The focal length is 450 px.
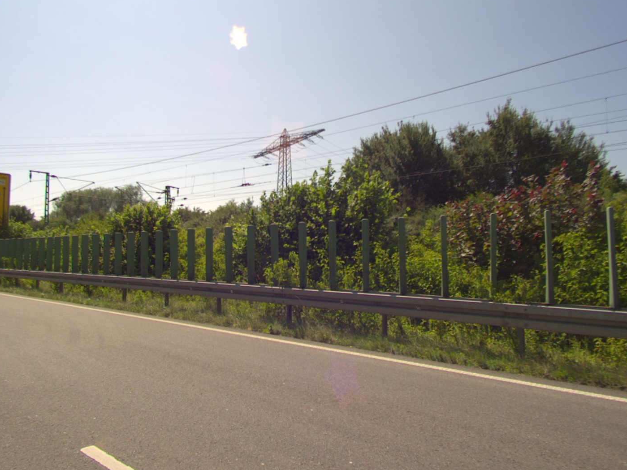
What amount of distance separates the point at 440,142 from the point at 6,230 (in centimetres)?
3482

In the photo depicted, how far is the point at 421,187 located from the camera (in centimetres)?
4037

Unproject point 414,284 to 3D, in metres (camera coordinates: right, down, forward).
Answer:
(2.16, 1.04, 10.01)

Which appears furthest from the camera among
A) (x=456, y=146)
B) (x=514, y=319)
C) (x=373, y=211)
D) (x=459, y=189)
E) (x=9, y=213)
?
(x=459, y=189)

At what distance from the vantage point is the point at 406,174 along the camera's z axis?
41593 mm

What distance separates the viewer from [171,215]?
18.2 meters

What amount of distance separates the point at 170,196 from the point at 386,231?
38.5 meters

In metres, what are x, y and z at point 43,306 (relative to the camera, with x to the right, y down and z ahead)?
(-7.18, 1.86, 11.14)

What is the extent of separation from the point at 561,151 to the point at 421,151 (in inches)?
408

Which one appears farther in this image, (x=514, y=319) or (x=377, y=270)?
(x=377, y=270)

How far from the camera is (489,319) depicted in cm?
623

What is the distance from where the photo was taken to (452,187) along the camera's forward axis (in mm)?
43476

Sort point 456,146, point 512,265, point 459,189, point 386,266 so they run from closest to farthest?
point 512,265
point 386,266
point 456,146
point 459,189

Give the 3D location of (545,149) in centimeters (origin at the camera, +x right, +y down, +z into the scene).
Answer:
(1769, -639, 3692)

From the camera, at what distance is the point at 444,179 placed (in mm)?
41237

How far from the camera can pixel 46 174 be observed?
36.1 meters

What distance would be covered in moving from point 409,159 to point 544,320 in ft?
120

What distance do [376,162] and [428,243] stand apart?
110 ft

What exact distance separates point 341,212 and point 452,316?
6.19 metres

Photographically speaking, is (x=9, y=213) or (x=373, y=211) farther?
(x=9, y=213)

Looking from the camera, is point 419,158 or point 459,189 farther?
point 459,189

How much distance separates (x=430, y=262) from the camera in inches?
403

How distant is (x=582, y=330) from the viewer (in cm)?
568
